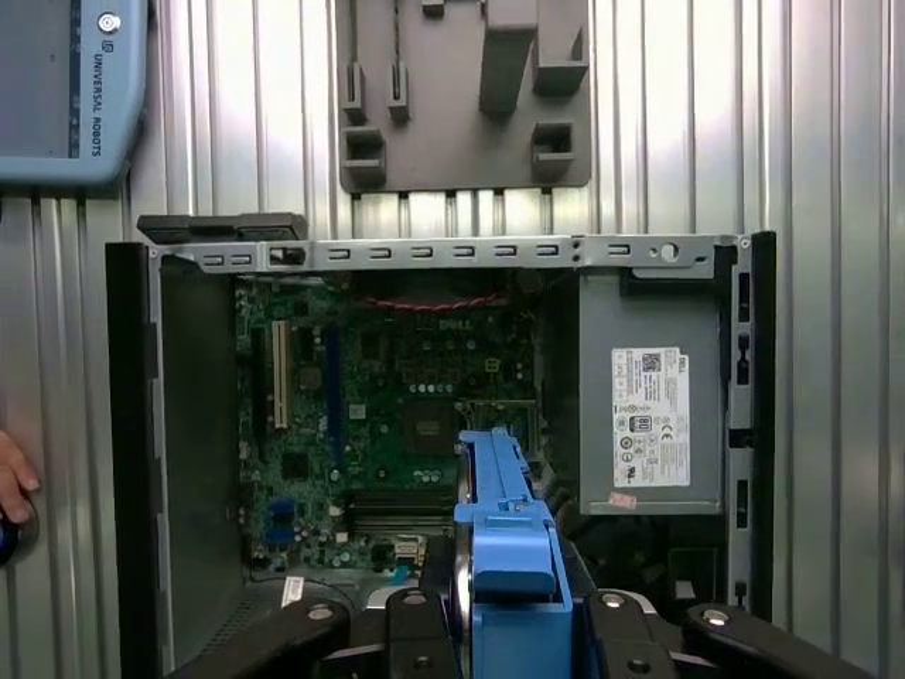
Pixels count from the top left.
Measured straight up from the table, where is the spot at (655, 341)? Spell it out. one hundred fifty-seven millimetres
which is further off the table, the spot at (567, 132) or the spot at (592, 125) the spot at (567, 132)
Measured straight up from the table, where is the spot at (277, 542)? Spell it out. nineteen millimetres
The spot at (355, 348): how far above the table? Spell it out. seventeen millimetres
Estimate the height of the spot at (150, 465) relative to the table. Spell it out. one hundred sixty-eight millimetres
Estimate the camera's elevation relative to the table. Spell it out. four hundred sixty-eight millimetres
